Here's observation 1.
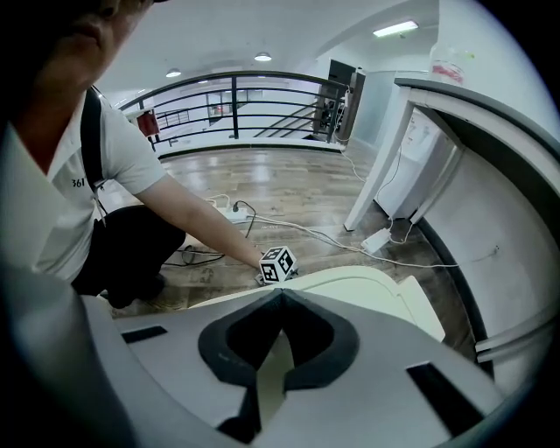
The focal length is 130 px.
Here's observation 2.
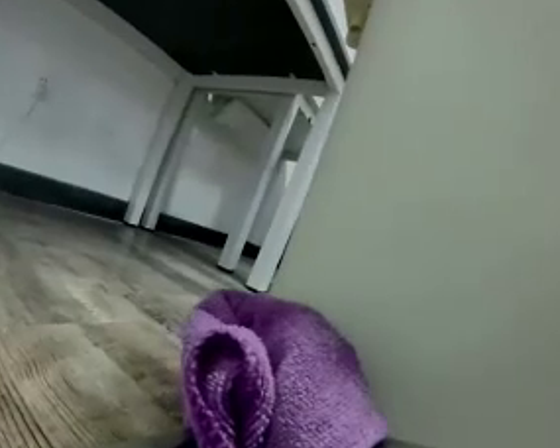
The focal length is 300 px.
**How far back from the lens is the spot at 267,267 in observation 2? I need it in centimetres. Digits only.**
89.8

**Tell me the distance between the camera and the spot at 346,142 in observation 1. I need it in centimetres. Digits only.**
192.4

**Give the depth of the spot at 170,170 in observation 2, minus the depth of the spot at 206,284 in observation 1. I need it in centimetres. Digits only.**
85.3

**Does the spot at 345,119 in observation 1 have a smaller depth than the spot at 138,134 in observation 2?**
no

